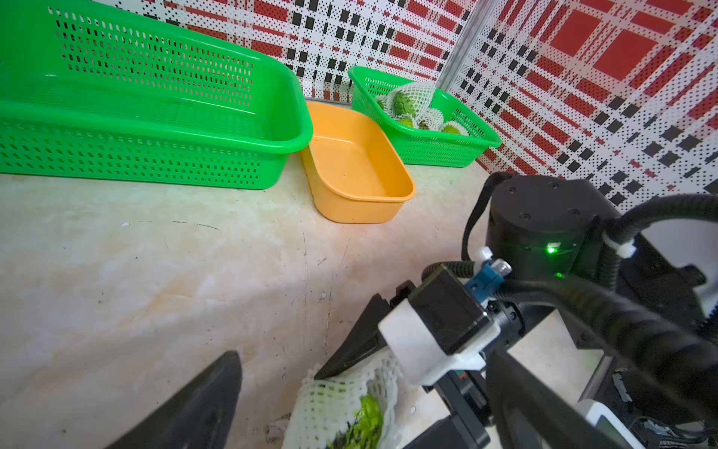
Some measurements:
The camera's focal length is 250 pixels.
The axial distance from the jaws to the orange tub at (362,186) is 37.5 cm.
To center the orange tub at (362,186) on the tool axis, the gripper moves 0.1 cm right and 6.5 cm down.
